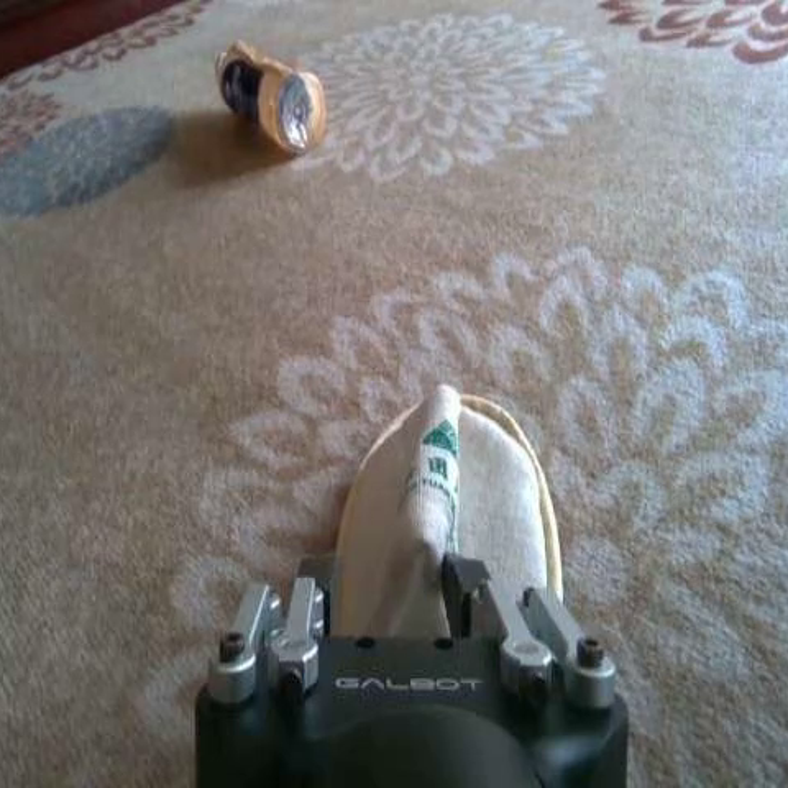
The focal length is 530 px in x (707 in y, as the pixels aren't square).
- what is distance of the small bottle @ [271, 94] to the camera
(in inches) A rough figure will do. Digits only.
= 22
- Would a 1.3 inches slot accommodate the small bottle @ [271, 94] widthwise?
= No.
